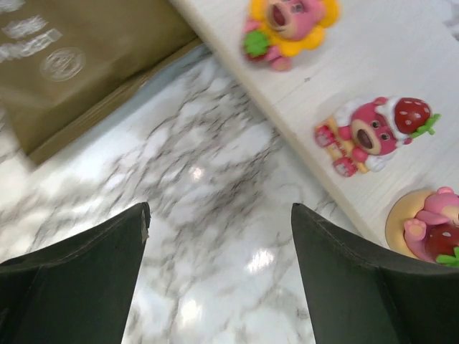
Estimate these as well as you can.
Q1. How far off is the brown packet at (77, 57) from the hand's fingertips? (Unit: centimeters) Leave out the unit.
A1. 16.1

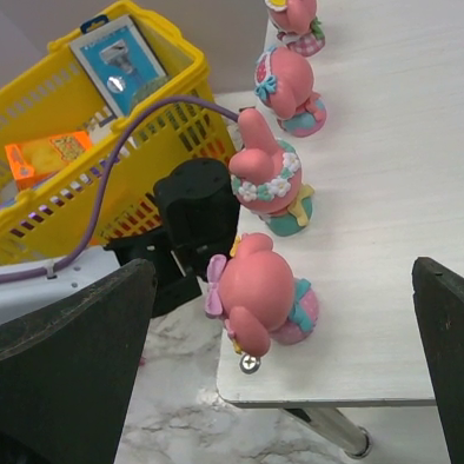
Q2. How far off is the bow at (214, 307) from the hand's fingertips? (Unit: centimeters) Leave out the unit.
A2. 7.8

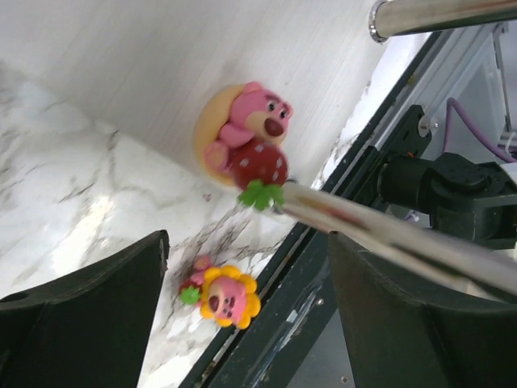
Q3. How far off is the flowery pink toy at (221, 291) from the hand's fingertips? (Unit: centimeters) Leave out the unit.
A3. 12.6

